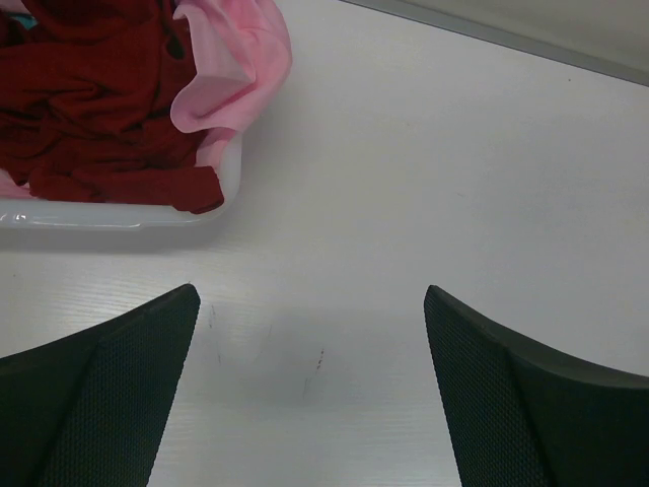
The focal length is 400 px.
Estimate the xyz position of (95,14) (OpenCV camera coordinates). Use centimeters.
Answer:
(-16.1, -16.3, 27.7)

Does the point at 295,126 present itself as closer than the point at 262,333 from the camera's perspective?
No

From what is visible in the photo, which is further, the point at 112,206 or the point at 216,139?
the point at 216,139

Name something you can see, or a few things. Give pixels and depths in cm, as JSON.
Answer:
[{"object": "white basket", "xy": [112, 215], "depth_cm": 24.9}]

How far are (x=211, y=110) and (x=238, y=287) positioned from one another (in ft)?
0.53

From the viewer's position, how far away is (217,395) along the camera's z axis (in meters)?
0.34

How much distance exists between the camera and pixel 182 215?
26.1cm

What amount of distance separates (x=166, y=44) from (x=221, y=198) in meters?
0.12

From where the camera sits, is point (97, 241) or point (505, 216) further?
point (505, 216)

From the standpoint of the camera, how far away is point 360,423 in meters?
0.37

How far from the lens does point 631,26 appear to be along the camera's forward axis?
1.710 feet

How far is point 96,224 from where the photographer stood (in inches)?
9.71

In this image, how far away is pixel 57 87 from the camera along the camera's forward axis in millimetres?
275

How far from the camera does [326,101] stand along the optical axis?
42.4 centimetres

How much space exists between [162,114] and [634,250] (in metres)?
0.56

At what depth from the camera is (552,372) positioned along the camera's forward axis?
0.233 ft

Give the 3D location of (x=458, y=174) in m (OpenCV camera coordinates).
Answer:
(0.153, -0.083, 0.452)

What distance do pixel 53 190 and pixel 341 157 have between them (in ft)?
0.85
